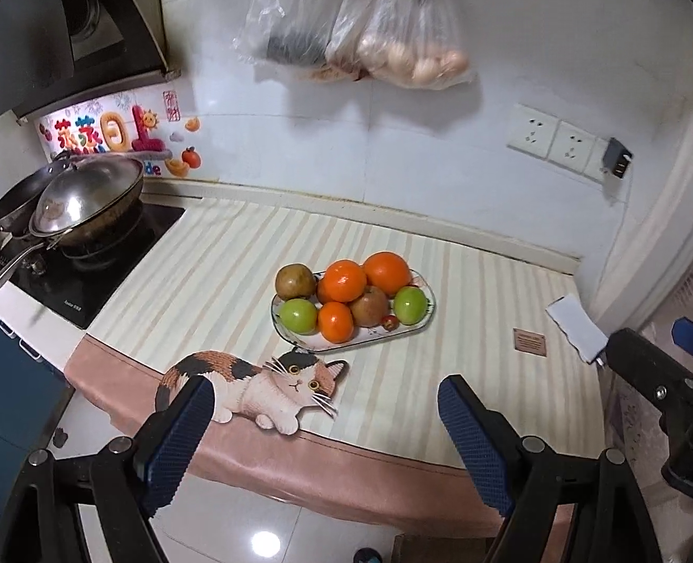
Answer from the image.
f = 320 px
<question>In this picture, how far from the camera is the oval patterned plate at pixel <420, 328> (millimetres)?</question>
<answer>537 millimetres</answer>
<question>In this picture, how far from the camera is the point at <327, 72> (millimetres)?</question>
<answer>463 millimetres</answer>
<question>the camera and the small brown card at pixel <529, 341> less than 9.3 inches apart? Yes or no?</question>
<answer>No</answer>
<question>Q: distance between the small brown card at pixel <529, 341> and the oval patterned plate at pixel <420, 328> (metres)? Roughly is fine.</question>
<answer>0.22 metres</answer>
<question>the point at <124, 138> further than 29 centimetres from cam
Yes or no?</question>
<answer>Yes</answer>
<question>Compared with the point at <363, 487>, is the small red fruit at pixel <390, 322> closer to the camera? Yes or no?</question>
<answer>No</answer>
